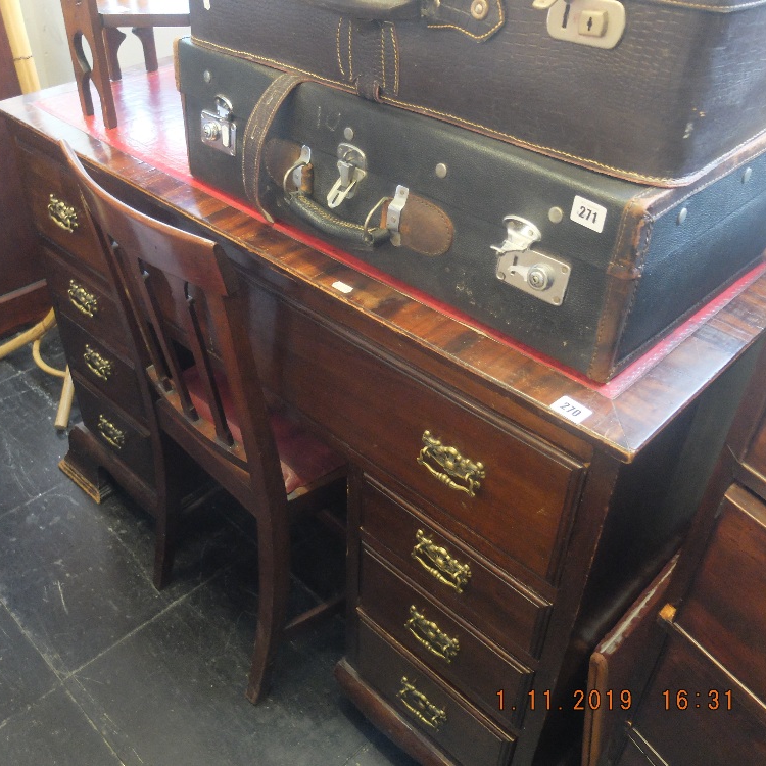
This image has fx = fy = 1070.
- Figure out the length of the wooden chair near (216, 398).
- Roughly 0.85m
- Give me the depth of the drawer front near (449, 453).
- Roughly 1.39m
- From end to end, how long is the drawer front near (449, 453)?
- Roughly 0.48m
- How far is it from the desk top near (385, 300) over to the drawer front near (449, 453)?
- Roughly 0.21m
- please estimate depth for the wooden chair near (216, 398)
- Roughly 1.63m
